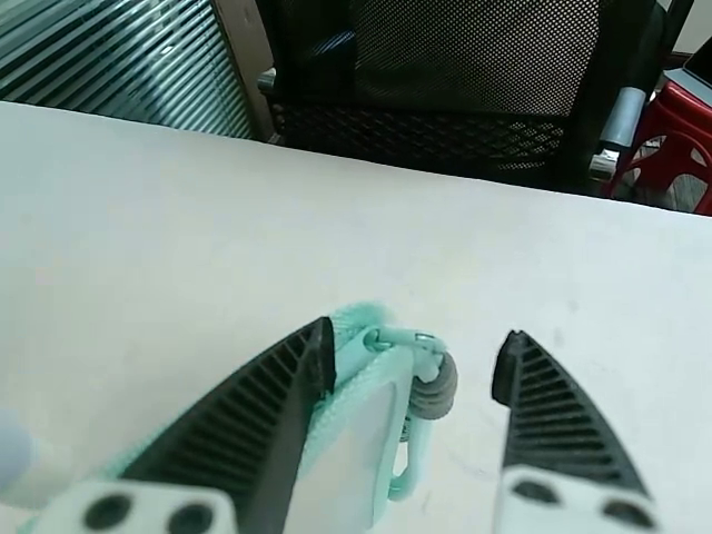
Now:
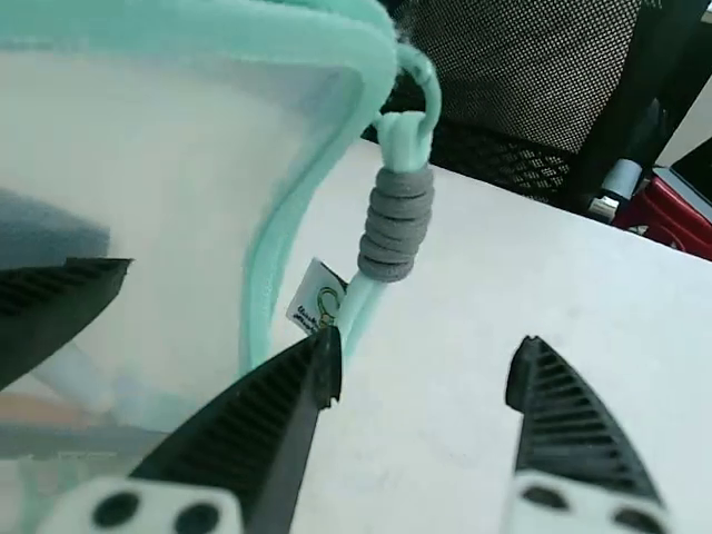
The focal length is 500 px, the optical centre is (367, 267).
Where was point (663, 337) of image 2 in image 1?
[688, 252]
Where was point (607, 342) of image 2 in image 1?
[629, 268]
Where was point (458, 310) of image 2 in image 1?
[478, 265]
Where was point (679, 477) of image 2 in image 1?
[698, 396]
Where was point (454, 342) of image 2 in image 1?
[476, 298]
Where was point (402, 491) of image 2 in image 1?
[441, 447]
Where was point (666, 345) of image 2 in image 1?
[691, 260]
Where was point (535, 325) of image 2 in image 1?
[555, 265]
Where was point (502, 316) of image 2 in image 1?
[521, 262]
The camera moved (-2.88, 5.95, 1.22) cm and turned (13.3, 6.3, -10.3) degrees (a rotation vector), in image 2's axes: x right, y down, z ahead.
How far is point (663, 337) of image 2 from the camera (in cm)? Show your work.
Same point in image 1: (688, 252)
Lens distortion: small
With the camera's turn undone = (688, 252) rotated by (-13.3, -6.3, 10.3) degrees = (611, 418)
Disparity in y = 418 − 337 = 81 px
Pixels from centre = 418 − 267 = 151 px
Depth = (focal length × move down − pixels from centre × move ahead) / disparity = (500 × 5.95 − 151 × 1.22) / 81 = (2975 − 184.22) / 81 = 2790.78 / 81 = 34.5 cm
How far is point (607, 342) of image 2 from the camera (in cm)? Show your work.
Same point in image 1: (629, 268)
Lens distortion: small
With the camera's turn undone = (629, 268) rotated by (-13.3, -6.3, 10.3) degrees = (556, 425)
Disparity in y = 425 − 342 = 83 px
Pixels from centre = 425 − 267 = 158 px
Depth = (focal length × move down − pixels from centre × move ahead) / disparity = (500 × 5.95 − 158 × 1.22) / 83 = (2975 − 192.76) / 83 = 2782.24 / 83 = 33.5 cm
